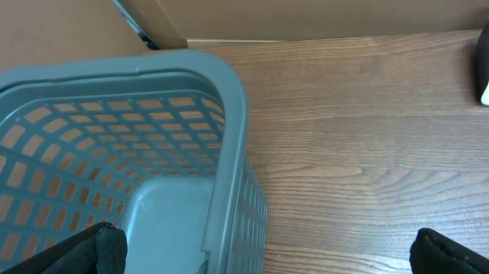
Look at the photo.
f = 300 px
Input: Distance from the jaw tips to the grey basket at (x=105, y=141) along the approach axis? (in m)
Output: about 0.275 metres
Input: Sideways move to line up with the grey basket, please. (in m)
Output: left 0.205 metres
